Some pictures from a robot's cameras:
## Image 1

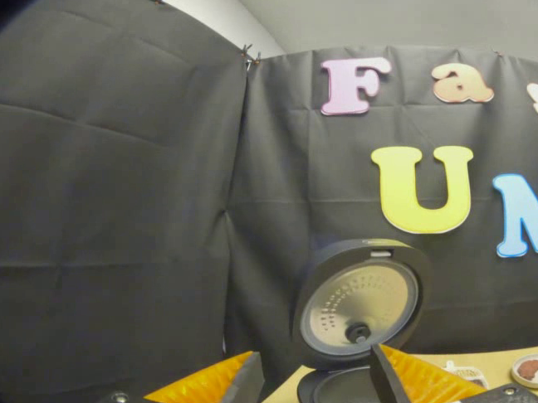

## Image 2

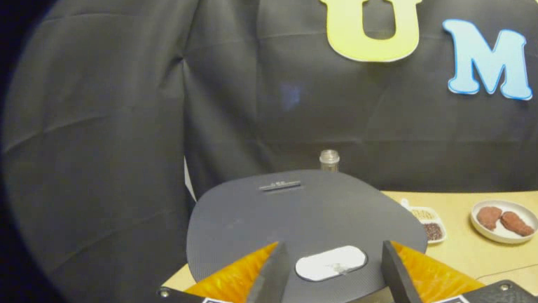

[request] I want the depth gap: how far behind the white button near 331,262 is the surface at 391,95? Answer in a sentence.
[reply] Taking the white button near 331,262 as the reference, the surface at 391,95 is farther away by 17.8 inches.
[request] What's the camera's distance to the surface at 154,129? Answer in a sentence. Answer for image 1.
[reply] The camera is separated from the surface at 154,129 by 30.2 inches.
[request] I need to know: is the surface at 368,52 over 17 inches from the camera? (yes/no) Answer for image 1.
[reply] yes
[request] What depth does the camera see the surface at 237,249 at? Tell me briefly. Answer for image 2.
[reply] The depth of the surface at 237,249 is 6.3 inches.
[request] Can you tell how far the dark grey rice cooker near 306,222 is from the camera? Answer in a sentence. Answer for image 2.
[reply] From where the picture was taken, the dark grey rice cooker near 306,222 is about 7.4 inches away.
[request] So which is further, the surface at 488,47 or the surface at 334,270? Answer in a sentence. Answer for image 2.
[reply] Between the surface at 488,47 and the surface at 334,270, the greater distance from the camera belongs to the surface at 488,47.
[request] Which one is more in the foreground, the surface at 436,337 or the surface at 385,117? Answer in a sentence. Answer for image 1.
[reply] From the camera's viewpoint, the closer of the surface at 436,337 and the surface at 385,117 is the surface at 436,337.
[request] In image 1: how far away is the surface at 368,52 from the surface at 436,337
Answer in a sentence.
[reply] The surface at 368,52 lies at a distance from the surface at 436,337 of about 52.3 inches.
